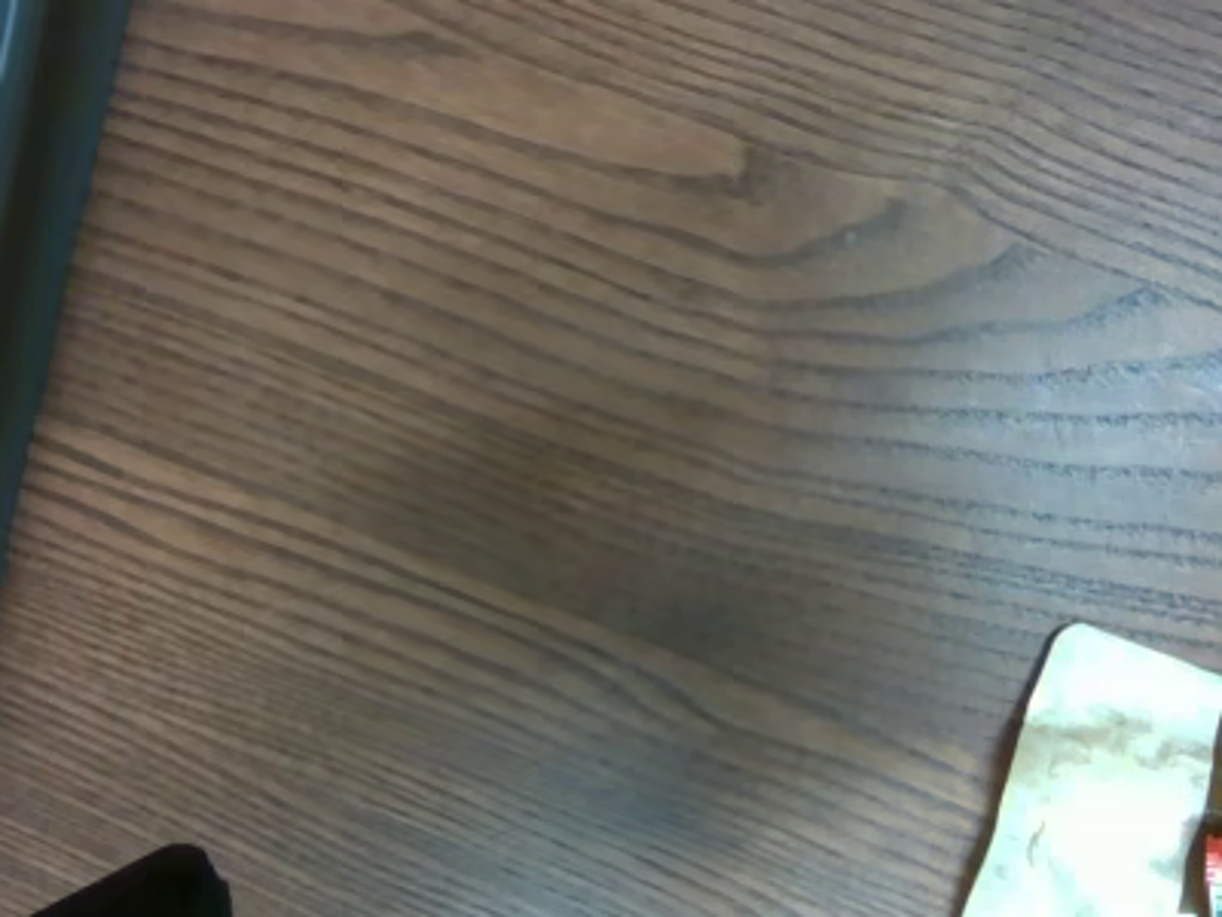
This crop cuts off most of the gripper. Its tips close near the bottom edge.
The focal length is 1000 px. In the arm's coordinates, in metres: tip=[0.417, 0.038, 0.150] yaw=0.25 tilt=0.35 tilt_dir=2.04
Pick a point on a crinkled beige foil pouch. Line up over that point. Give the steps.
Crinkled beige foil pouch: pixel (1165, 753)
Spot straight below the gripper: (785, 617)
Error right in the picture ≈ 0.095 m
Error up in the picture ≈ -0.032 m
Picture right, in the arm's axes = (cos(yaw), sin(yaw)) = (cos(0.25), sin(0.25)) = (0.969, 0.247)
Picture up, in the arm's axes = (-sin(yaw), cos(yaw)) = (-0.247, 0.969)
Move = error right × picture right + error up × picture up = 0.095 × (0.969, 0.247) + (-0.032) × (-0.247, 0.969) = (0.100, -0.008) m
Goal = tip + move = (0.417, 0.038) + (0.100, -0.008) = (0.517, 0.030) m
Length of the move = √(0.100² + (-0.008)²) = 0.100 m
Already lined up (within 0.02 m)? 0.100 ≥ 0.02, so no
